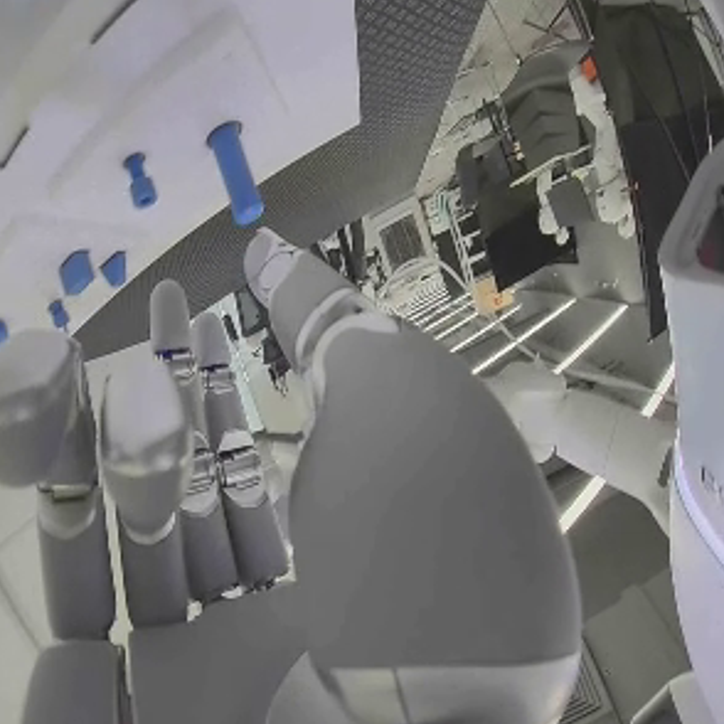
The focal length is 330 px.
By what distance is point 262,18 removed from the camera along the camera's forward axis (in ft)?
0.330

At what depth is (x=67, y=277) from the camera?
0.154m

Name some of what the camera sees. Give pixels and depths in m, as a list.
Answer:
- peg (232, 171): 0.149 m

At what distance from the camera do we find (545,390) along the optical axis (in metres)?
0.440

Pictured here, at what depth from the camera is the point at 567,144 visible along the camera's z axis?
122.7 cm

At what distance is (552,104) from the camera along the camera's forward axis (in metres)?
1.155

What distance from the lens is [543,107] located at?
1.148m
